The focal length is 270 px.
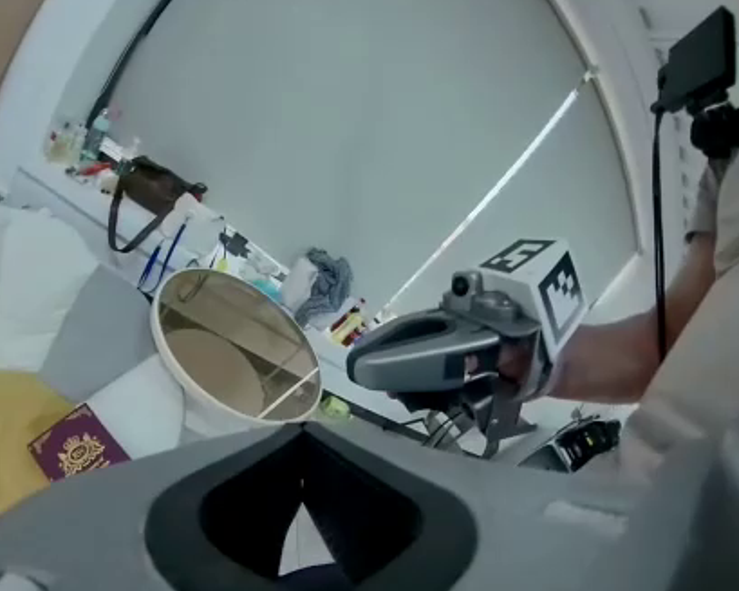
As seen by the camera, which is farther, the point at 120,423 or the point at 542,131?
the point at 542,131

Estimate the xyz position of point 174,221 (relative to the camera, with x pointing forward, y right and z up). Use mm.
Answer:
(847, -732, 288)

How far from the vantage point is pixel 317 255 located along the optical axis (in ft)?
4.068

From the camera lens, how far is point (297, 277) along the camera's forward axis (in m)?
1.217

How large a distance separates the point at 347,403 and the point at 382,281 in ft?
2.624

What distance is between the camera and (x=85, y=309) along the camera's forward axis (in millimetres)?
439

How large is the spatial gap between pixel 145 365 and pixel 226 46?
4.067 ft

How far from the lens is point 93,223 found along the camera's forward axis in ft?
2.340

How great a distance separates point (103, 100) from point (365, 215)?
1.342 meters

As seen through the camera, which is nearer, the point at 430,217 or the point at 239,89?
the point at 239,89

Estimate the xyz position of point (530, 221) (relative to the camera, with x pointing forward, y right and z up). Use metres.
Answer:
(1.582, 0.991, 0.438)

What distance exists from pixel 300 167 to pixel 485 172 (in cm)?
94.3

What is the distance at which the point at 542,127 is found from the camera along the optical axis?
4.309 ft

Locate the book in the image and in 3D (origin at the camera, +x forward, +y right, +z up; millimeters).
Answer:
(76, 447), at (295, -537, -306)

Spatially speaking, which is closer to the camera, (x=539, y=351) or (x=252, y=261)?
(x=539, y=351)

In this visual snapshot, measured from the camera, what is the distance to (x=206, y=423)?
683 mm

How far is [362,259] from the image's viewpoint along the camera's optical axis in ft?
4.576

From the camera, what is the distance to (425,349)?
0.171m
